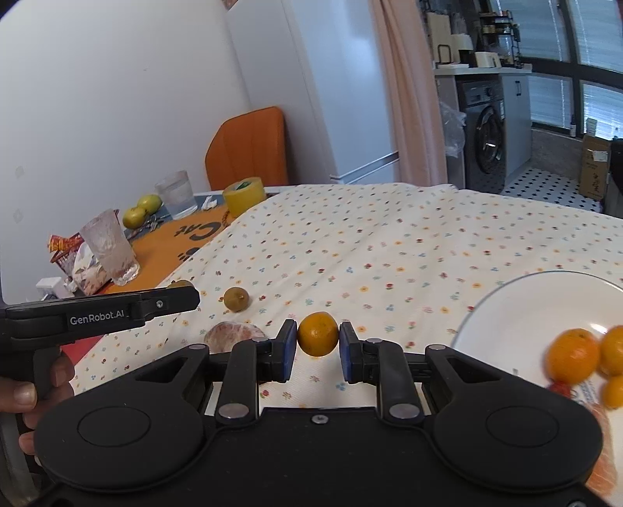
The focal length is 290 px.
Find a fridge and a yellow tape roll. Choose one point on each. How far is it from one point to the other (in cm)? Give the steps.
Fridge: at (308, 57), depth: about 75.4 cm
Yellow tape roll: at (241, 196), depth: about 50.5 cm
Gap in the image plane: about 52.9 cm
Depth gap = 75.4 - 50.5 = 24.9 cm
Distance = sqrt(gap in the image plane^2 + depth gap^2) = sqrt(52.9^2 + 24.9^2) = 58.5 cm
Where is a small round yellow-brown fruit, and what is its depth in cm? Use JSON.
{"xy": [234, 298], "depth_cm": 29.5}
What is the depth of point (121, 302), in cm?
13.2
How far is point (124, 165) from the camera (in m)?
0.979
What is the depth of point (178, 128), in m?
1.073
